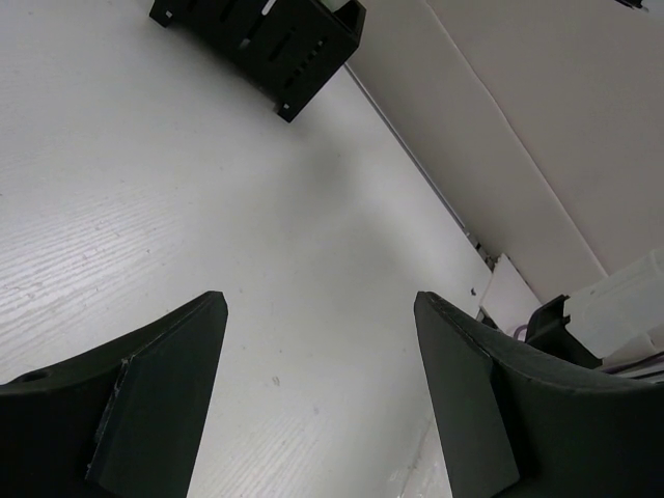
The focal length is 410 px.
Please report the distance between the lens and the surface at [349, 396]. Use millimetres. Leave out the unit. 382
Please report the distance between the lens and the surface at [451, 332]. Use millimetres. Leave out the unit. 104
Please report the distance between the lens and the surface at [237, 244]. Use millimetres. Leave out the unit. 376
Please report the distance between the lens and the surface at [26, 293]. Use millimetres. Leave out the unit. 252
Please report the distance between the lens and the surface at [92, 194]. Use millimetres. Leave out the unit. 307
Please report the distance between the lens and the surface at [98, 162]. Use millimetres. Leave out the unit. 321
